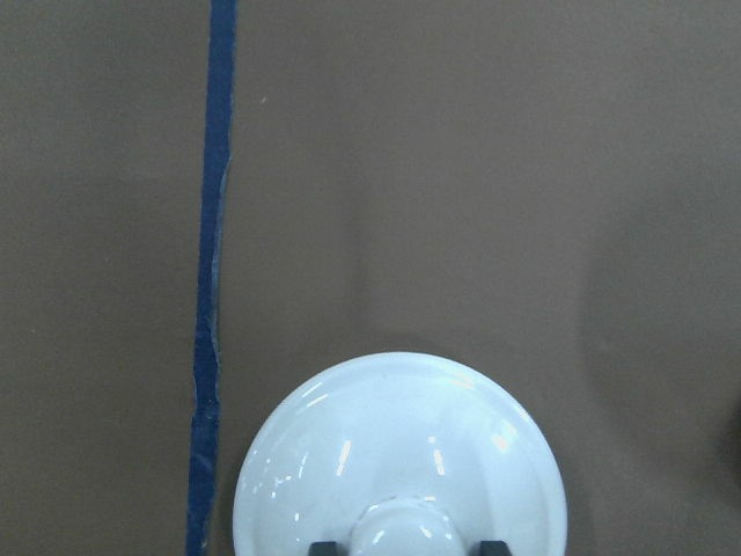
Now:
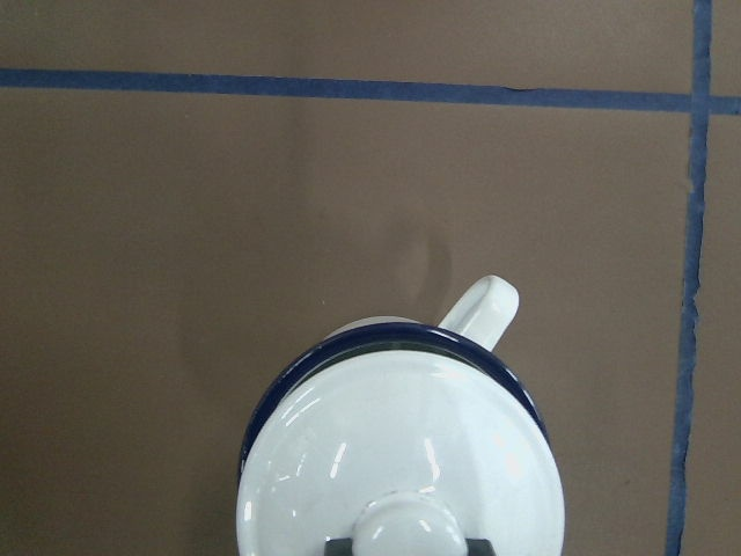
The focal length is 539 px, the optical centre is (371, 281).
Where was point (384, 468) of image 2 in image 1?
moved
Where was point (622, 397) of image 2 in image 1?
out of view
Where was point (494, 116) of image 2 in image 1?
out of view
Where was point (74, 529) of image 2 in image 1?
out of view
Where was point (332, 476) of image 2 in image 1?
moved
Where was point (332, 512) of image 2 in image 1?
moved
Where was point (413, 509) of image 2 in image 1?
moved
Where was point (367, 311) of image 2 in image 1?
out of view
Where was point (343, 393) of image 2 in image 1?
moved
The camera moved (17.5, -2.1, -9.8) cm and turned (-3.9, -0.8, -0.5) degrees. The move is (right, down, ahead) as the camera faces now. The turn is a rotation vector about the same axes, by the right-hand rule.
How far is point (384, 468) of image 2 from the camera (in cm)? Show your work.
In image 1: it moved, so can't triangulate
Depth ≈ 14.7 cm
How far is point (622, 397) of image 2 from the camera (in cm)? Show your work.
In image 1: out of view, so can't triangulate
Depth ≈ 28.6 cm
